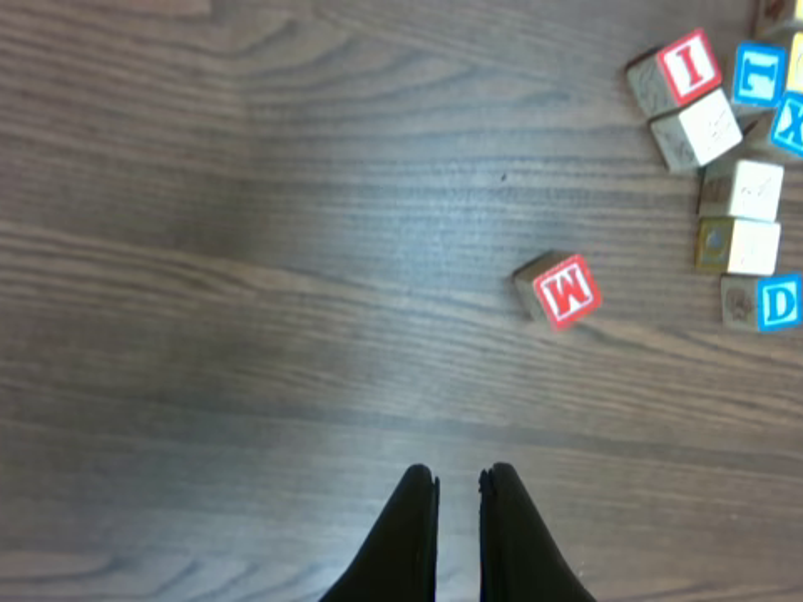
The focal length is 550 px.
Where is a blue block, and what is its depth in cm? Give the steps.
Position in the image: (760, 76)
Edge pixels: (755, 106), (764, 43)
Apparent size = sqrt((764 - 755)^2 + (106 - 43)^2) = 64 px
Real size ≈ 3.3 cm
Depth = focal length * real size / apparent size = 550 * 3.3 / 64 = 28.4 cm
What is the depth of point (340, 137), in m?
0.276
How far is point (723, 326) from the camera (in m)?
0.337
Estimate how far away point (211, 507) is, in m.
0.287
